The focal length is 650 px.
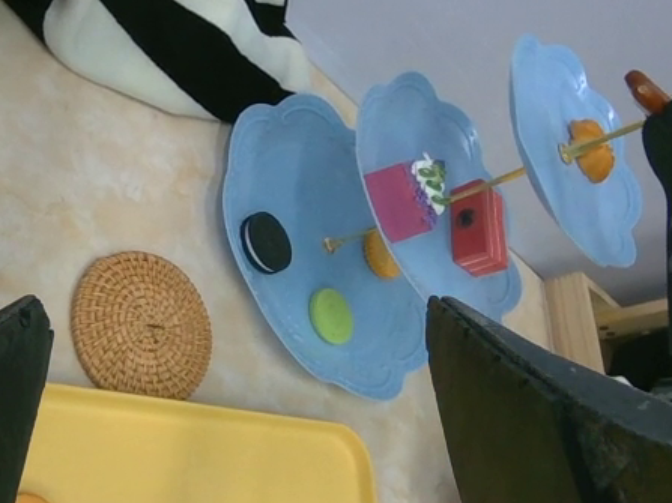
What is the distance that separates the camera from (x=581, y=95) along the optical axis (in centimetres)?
46.2

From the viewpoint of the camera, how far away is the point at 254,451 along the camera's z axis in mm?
413

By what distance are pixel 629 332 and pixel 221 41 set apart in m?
0.708

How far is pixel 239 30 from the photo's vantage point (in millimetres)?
479

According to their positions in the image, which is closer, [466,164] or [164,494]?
[164,494]

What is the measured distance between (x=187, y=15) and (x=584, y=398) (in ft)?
1.334

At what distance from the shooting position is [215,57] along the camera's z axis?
459 mm

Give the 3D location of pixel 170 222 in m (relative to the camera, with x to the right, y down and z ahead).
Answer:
(-0.113, -0.019, 0.429)

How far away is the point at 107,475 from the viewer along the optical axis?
327 millimetres

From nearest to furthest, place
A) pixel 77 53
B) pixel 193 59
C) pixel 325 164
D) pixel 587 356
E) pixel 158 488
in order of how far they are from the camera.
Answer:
1. pixel 158 488
2. pixel 77 53
3. pixel 193 59
4. pixel 325 164
5. pixel 587 356

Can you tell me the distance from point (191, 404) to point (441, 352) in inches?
10.31

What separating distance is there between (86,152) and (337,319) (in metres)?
0.234

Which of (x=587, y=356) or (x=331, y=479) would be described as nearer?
(x=331, y=479)

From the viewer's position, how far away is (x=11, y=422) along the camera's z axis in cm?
11.7

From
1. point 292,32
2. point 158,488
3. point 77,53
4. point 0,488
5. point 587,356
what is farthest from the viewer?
point 587,356

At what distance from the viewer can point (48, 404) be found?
313 millimetres

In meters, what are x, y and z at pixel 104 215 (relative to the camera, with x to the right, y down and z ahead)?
(-0.144, -0.022, 0.387)

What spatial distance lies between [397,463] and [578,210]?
0.248 metres

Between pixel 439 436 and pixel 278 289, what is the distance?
22.1cm

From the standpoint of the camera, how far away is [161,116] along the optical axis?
453 millimetres

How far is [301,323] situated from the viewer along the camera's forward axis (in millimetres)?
492

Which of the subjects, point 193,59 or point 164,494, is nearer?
point 164,494

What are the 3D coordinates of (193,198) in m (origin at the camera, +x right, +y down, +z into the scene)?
(-0.102, -0.037, 0.451)
